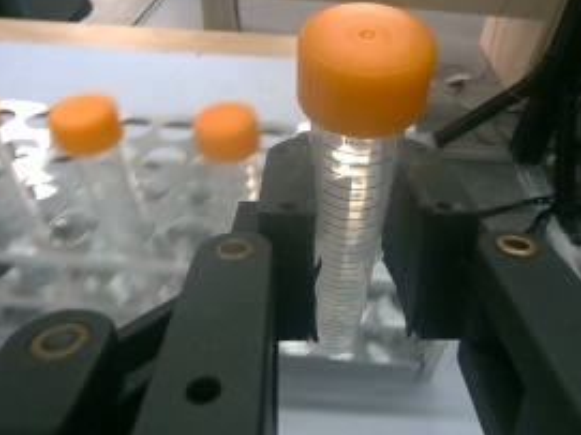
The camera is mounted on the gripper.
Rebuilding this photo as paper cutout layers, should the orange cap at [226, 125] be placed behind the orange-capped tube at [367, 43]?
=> yes
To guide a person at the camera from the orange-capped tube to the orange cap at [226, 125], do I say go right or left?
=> left
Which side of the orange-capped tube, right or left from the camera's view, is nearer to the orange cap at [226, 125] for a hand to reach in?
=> left
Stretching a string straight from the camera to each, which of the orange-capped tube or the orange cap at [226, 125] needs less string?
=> the orange-capped tube
